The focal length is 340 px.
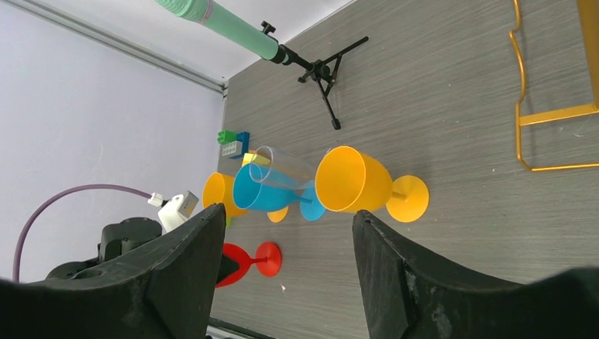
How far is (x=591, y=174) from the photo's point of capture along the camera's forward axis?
1.236 ft

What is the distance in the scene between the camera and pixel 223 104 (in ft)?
3.707

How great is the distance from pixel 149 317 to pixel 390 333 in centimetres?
6.1

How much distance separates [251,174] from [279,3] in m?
0.480

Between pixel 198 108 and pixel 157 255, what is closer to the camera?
pixel 157 255

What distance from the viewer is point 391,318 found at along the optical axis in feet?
0.289

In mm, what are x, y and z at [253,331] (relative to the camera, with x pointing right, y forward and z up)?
(-100, 722, -354)

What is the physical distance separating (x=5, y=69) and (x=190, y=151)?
0.465 metres

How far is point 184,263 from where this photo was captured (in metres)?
0.092

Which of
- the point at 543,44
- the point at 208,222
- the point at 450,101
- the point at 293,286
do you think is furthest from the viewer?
the point at 293,286

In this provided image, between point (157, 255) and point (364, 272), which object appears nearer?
point (157, 255)

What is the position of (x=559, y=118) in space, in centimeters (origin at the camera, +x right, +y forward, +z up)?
(28.5, 36.9, 5.6)

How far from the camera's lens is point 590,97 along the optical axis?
1.287ft

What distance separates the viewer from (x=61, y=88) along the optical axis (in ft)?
2.627

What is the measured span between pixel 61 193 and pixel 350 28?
2.476ft

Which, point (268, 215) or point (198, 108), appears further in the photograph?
point (198, 108)

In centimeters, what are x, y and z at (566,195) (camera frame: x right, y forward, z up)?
(30.8, 38.8, -3.0)

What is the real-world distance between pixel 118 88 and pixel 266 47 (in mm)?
583

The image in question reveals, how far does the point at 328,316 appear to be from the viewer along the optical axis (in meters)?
0.588

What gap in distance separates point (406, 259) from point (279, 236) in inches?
25.98

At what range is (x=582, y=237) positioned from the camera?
369mm

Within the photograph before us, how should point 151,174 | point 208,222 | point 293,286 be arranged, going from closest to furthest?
point 208,222 → point 293,286 → point 151,174

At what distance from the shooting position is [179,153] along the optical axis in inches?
39.31
